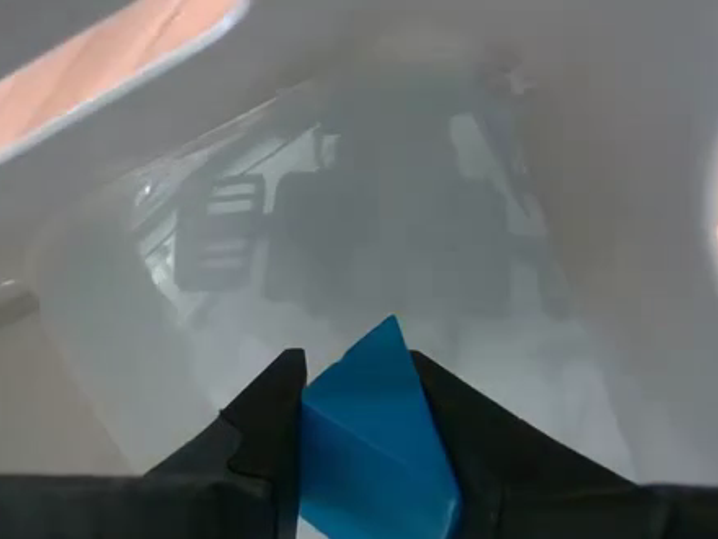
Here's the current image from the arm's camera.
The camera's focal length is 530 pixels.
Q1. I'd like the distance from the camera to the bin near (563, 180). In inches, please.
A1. 5.1 in

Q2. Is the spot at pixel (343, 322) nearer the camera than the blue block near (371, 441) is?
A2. no

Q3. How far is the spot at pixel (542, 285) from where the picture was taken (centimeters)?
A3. 13.5 cm

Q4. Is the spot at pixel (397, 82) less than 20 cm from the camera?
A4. yes

